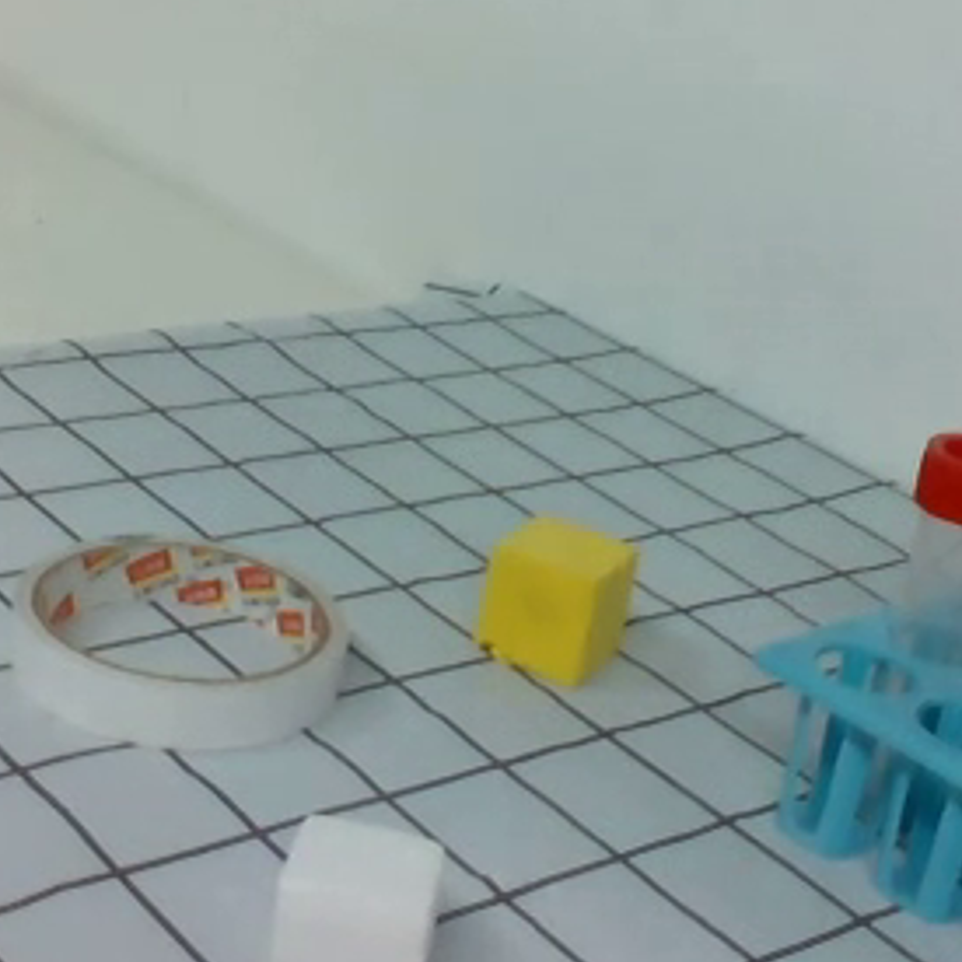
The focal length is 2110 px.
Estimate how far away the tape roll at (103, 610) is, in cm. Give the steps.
Physical size ~ 8.8 cm
Edge pixels: (16, 631), (344, 656)
Apparent size = sqrt((344 - 16)**2 + (656 - 631)**2) = 329 px
Distance from the camera = focal length * physical size / apparent size = 2110 * 8.8 / 329 = 56.4 cm
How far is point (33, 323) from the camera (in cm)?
90.7
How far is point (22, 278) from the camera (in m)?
0.96
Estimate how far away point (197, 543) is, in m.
0.63
